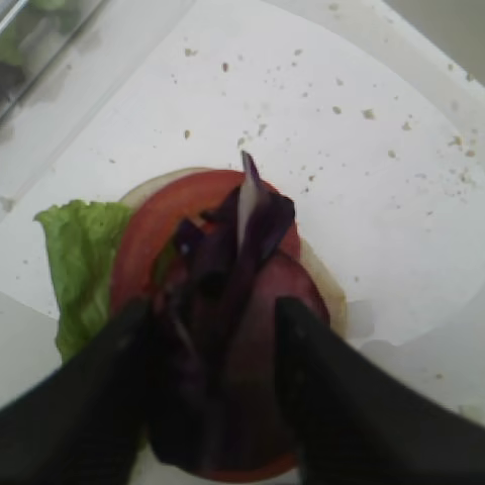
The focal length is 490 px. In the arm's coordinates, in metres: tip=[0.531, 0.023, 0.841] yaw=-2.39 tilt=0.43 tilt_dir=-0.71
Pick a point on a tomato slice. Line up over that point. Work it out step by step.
Tomato slice: at (193, 194)
Going straight down, the gripper lands at: (215, 333)
Offset right in the image ≈ -0.007 m
Offset up in the image ≈ 0.037 m
Image right, in the arm's axes = (cos(yaw), sin(yaw)) = (cos(-2.39), sin(-2.39)) = (-0.731, -0.683)
Image up, in the arm's axes = (-sin(yaw), cos(yaw)) = (0.683, -0.731)
Move = offset right · image right + offset up · image up = -0.007 · (-0.731, -0.683) + 0.037 · (0.683, -0.731) = (0.030, -0.022) m
Target = tip + move = (0.531, 0.023) + (0.030, -0.022) = (0.561, 0.001) m
Length of the move = √(0.030² + (-0.022)²) = 0.037 m
Lined up before moving (within 0.02 m)? 0.037 ≥ 0.02, so no
